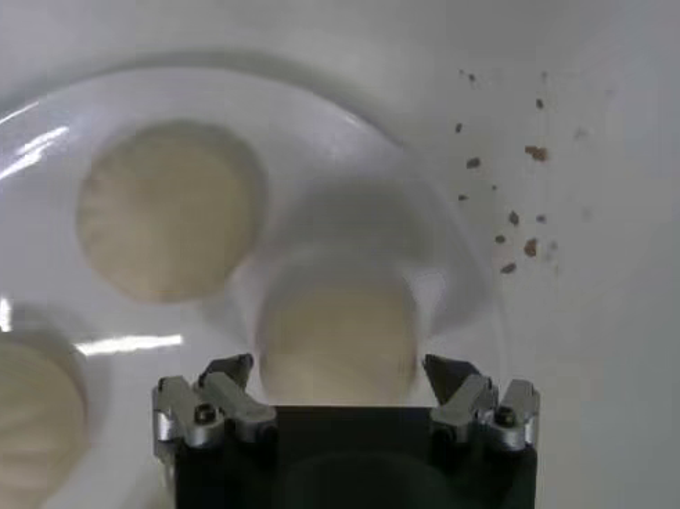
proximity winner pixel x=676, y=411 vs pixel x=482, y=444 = pixel x=482, y=444
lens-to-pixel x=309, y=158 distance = 0.23 m
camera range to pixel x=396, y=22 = 0.25 m
